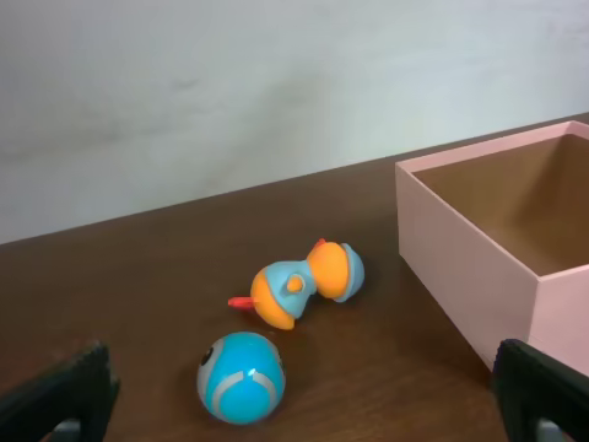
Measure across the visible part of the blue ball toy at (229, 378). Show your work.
Actual size ≈ 5.6 cm
Edges: (198, 378), (284, 378)
Size in the image = 284 - 198 = 86 px
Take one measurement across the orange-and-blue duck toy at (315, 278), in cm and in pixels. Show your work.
Actual size ≈ 10.0 cm
Edges: (255, 310), (357, 256)
Size in the image = √((357 - 255)² + (310 - 256)²) = 115 px
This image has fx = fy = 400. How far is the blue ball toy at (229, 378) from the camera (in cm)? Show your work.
Distance = focal length · actual size / size in the image = 400 · 5.6 / 86 = 26.0 cm
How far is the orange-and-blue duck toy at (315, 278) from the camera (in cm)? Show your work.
Distance = focal length · actual size / size in the image = 400 · 10.0 / 115 = 34.8 cm
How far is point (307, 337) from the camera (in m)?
0.339
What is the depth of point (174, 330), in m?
0.373
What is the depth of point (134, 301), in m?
0.421
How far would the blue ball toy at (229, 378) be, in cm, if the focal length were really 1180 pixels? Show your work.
Distance = focal length · actual size / size in the image = 1180 · 5.6 / 86 = 76.8 cm
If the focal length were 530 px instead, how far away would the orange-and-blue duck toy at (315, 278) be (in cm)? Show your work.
Distance = focal length · actual size / size in the image = 530 · 10.0 / 115 = 46.1 cm
